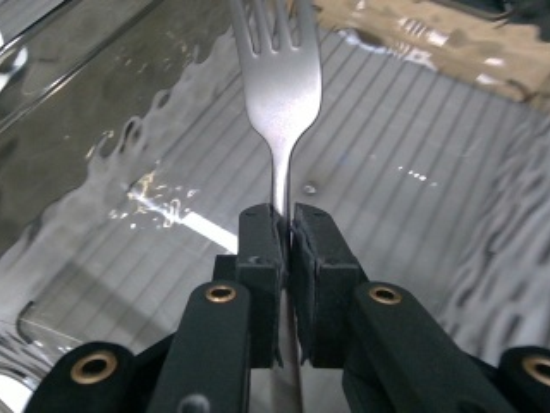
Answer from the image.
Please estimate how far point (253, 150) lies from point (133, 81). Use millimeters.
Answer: about 71 mm
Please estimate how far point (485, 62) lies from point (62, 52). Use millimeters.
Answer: about 217 mm
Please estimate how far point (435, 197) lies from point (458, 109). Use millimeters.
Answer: about 61 mm
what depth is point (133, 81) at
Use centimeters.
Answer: about 14.5 cm
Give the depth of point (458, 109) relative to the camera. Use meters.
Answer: about 0.216 m
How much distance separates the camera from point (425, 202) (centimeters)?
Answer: about 18.8 cm
